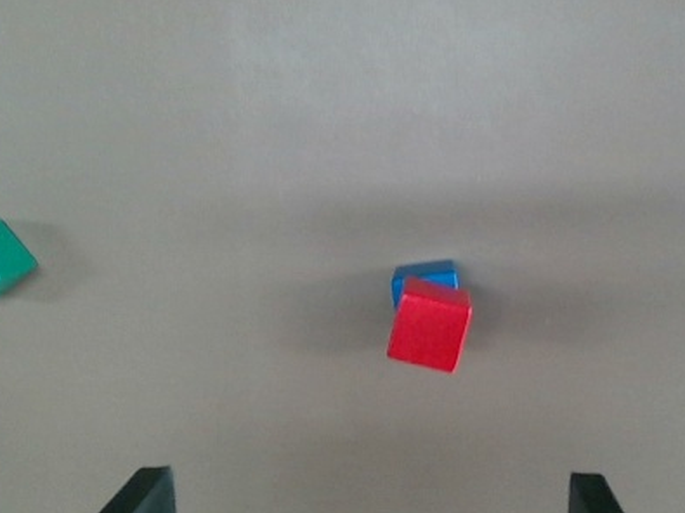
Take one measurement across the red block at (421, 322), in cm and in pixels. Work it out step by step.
Actual size: about 5.0 cm
Endpoints: (395, 315), (465, 334)
Size in pixels = sqrt((465 - 395)^2 + (334 - 315)^2) = 73 px
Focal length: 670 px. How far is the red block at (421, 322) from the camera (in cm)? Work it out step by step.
Distance from the camera = focal length * actual size / size in pixels = 670 * 5.0 / 73 = 45.9 cm
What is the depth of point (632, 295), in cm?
55.4
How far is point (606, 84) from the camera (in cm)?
52.2
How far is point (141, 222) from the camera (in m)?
0.551
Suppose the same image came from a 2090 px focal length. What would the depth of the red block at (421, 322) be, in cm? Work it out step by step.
Distance from the camera = focal length * actual size / size in pixels = 2090 * 5.0 / 73 = 143.2 cm
